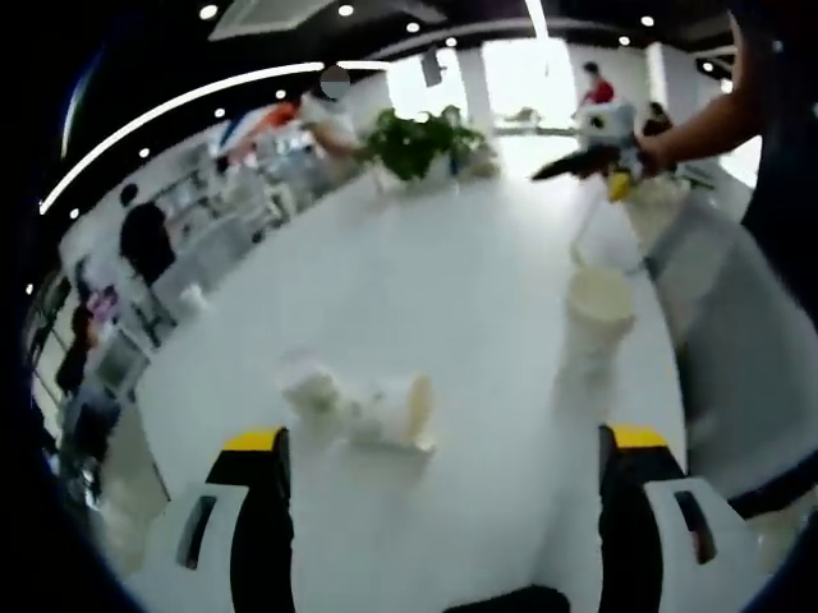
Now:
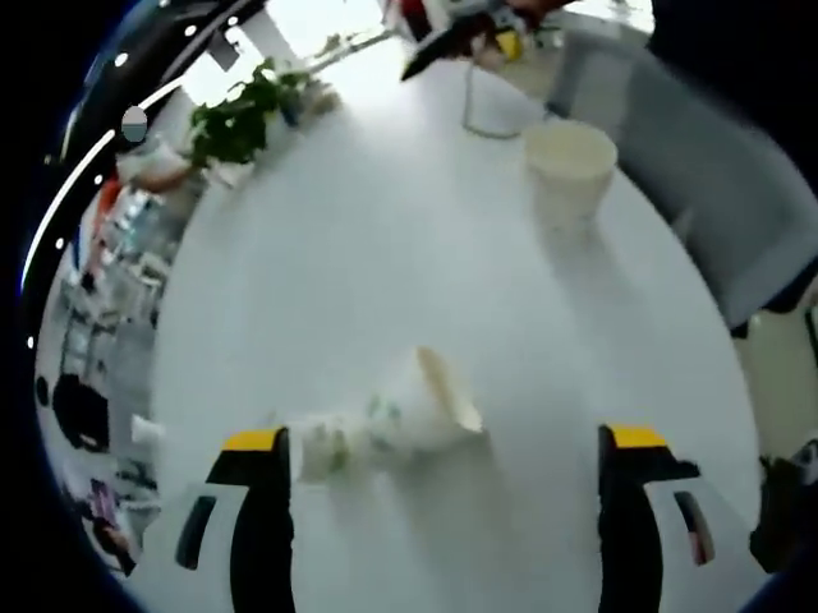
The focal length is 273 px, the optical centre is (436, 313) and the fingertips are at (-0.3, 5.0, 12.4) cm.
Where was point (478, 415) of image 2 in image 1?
[433, 439]
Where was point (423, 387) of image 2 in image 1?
[407, 400]
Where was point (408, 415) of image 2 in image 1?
[385, 406]
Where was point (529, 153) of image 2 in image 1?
[573, 286]
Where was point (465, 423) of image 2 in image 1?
[420, 445]
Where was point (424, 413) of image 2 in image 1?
[397, 417]
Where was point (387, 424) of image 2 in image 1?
[369, 401]
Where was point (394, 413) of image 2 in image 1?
[377, 396]
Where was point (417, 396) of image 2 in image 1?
[399, 402]
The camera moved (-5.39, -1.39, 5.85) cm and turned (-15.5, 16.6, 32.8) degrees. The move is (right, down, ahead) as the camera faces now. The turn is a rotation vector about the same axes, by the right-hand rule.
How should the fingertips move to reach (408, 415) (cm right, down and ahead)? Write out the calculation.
Same point in image 1: (385, 406)
Lens distortion: small
Corrected for the turn = (385, 406) rotated by (15.5, -16.6, -32.8) degrees = (348, 371)
Disparity in x = 348 - 408 = -60 px
Pixels from centre = 348 - 436 = -88 px
Depth = (focal length * move right - pixels from centre * move ahead) / disparity = (273 * (-5.39) - (-88) * 5.85) / (-60) = (-1471.47 - (-514.8)) / (-60) = -956.67 / (-60) = 15.9 cm
Right of the camera ≈ -1.7 cm
Down from the camera ≈ 6.3 cm
Offset = (right, down, depth) - fingertips = (-1.7, 6.3, 15.9) - (-0.3, 5.0, 12.4) = (-1.4, 1.3, 3.5) cm
Between the fingers? no
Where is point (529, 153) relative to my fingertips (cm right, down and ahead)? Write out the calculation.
Same point in image 1: (573, 286)
Lens distortion: significant, but it mostly cancels in the depth
Corrected for the turn = (573, 286) rotated by (15.5, -16.6, -32.8) degrees = (440, 166)
Disparity in x = 440 - 529 = -89 px
Pixels from centre = 440 - 436 = 4 px
Depth = (focal length * move right - pixels from centre * move ahead) / disparity = (273 * (-5.39) - 4 * 5.85) / (-89) = (-1471.47 - 23.4) / (-89) = -1494.87 / (-89) = 16.8 cm
Right of the camera ≈ 6.9 cm
Down from the camera ≈ -11.9 cm
Offset = (right, down, depth) - fingertips = (6.9, -11.9, 16.8) - (-0.3, 5.0, 12.4) = (7.2, -16.9, 4.4) cm
Between the fingers? no
